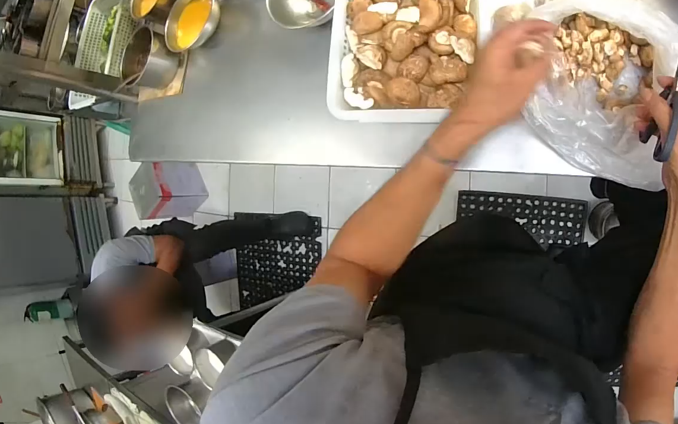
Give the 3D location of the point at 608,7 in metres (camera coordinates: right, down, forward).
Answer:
(0.347, -0.269, 0.329)

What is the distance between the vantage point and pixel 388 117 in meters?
0.488

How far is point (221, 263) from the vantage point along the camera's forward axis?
1665 millimetres

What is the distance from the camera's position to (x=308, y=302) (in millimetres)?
322

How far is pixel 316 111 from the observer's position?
668mm

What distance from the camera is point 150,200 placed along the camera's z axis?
61.75 inches

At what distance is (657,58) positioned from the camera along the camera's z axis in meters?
0.318

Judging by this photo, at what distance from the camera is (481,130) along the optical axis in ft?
1.113

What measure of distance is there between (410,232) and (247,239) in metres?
1.386

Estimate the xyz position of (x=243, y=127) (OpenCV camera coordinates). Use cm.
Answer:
(-20.3, -17.2, 73.4)

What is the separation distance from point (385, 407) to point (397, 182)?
239 millimetres

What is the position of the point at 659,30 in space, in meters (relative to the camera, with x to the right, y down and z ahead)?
(0.397, -0.227, 0.284)

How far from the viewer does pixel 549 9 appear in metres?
0.357

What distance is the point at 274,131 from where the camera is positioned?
0.703m
